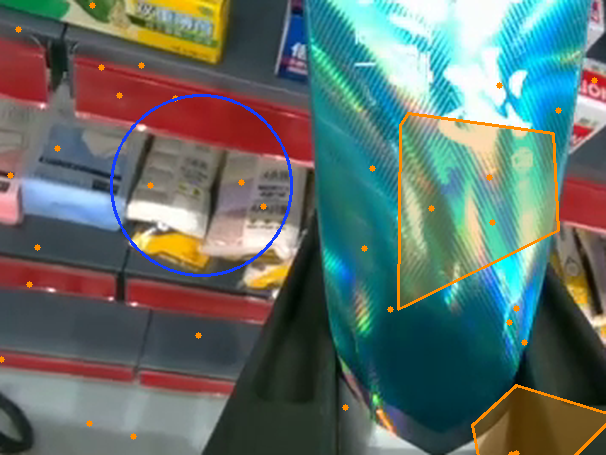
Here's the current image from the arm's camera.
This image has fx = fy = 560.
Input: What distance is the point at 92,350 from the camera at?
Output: 1.062 m
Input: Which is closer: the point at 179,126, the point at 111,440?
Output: the point at 179,126
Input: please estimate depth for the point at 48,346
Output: 1.051 m
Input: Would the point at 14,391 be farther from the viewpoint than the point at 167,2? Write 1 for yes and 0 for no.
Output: 1
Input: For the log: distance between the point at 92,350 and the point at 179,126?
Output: 0.798 m
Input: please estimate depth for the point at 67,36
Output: 0.362 m
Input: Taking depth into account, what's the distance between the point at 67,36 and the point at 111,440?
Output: 0.959 m
